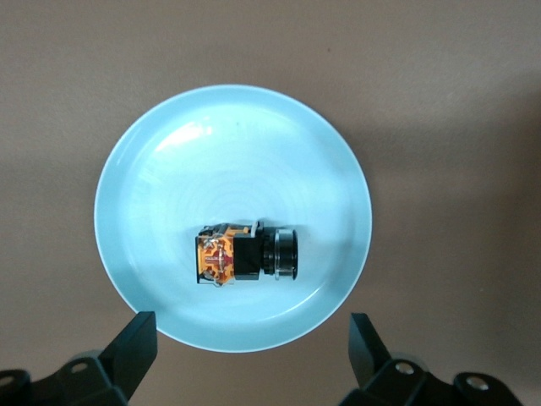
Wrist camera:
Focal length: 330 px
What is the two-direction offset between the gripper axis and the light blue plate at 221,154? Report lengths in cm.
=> 2.6 cm left, then 9.2 cm up
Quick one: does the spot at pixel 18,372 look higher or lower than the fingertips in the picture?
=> lower
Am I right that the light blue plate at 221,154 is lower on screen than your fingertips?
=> no
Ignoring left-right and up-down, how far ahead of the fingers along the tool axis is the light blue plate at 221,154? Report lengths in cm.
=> 6.9 cm
